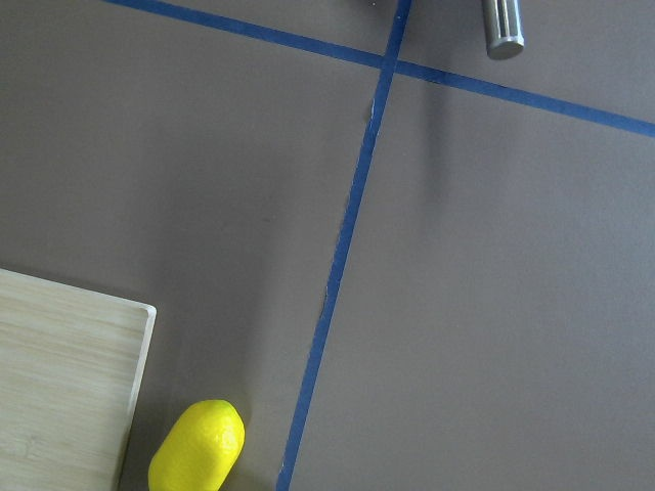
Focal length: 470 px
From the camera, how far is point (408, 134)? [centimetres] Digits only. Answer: 37.5
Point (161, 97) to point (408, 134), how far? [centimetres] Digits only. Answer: 19.8
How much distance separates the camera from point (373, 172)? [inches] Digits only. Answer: 14.8
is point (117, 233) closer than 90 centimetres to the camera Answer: yes
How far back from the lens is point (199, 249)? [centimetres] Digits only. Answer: 37.5
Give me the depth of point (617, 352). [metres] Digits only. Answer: 0.379
